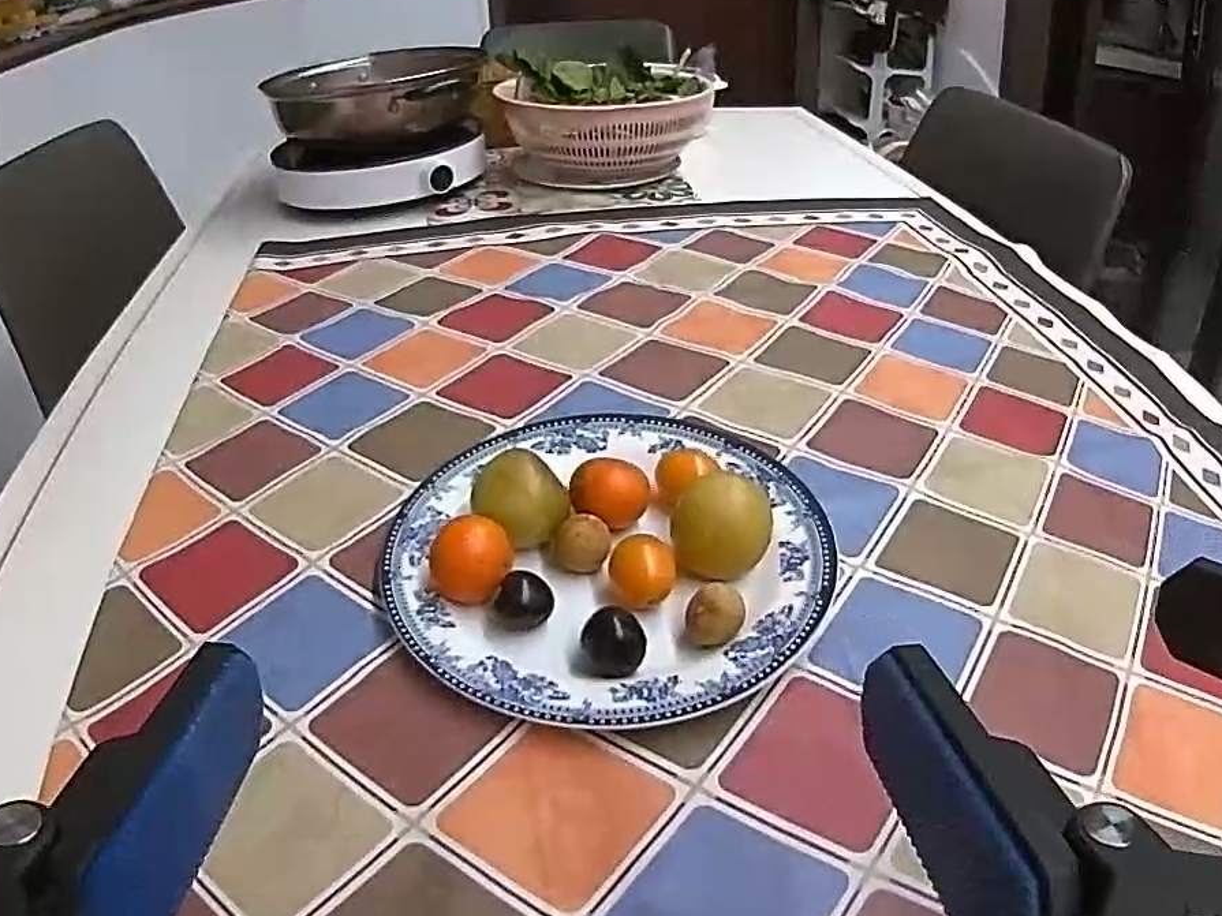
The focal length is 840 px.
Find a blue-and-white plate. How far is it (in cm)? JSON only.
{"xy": [514, 672], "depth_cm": 34.3}
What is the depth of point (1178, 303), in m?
1.425
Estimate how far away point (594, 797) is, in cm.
29.9
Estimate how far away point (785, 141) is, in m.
1.083
